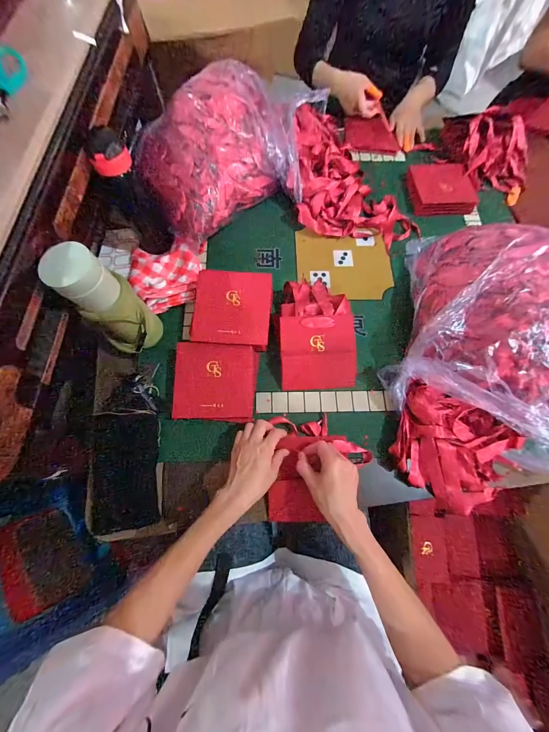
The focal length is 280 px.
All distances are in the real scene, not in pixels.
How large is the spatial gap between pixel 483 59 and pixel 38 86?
6.573 feet

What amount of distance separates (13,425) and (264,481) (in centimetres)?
32.7

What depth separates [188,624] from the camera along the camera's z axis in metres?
0.451

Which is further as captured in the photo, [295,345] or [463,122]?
[463,122]

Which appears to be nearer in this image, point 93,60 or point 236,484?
point 236,484

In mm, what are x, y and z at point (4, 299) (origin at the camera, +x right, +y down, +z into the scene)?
(-311, -77, 319)

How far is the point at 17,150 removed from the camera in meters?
0.348

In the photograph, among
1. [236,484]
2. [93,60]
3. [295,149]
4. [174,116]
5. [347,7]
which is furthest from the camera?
[347,7]

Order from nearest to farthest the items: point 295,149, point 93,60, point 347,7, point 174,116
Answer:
point 93,60
point 174,116
point 295,149
point 347,7

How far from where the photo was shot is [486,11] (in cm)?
127.0

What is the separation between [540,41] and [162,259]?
1.221 metres

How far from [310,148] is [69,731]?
0.912 m

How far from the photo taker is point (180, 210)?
0.527 metres

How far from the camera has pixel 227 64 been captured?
57.6 centimetres

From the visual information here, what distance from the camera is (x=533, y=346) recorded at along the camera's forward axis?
0.410m

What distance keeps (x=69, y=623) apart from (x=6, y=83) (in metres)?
0.850

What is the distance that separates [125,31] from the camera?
0.517 metres

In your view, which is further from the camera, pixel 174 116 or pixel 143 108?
pixel 143 108

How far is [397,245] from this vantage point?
639 mm

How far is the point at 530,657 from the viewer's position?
1.910 ft

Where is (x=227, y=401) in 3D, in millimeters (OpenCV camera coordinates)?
(-86, 65, 502)

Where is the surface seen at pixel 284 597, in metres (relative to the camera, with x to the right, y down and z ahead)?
(0.017, 0.365, 0.436)

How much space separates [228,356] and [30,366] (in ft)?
0.909
